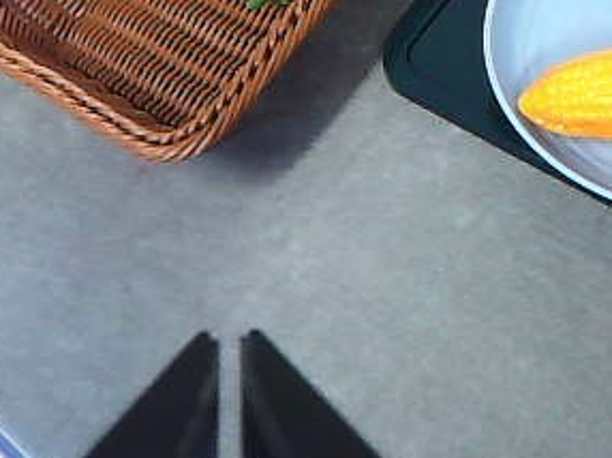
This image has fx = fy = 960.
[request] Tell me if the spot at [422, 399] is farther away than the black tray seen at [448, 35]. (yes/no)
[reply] No
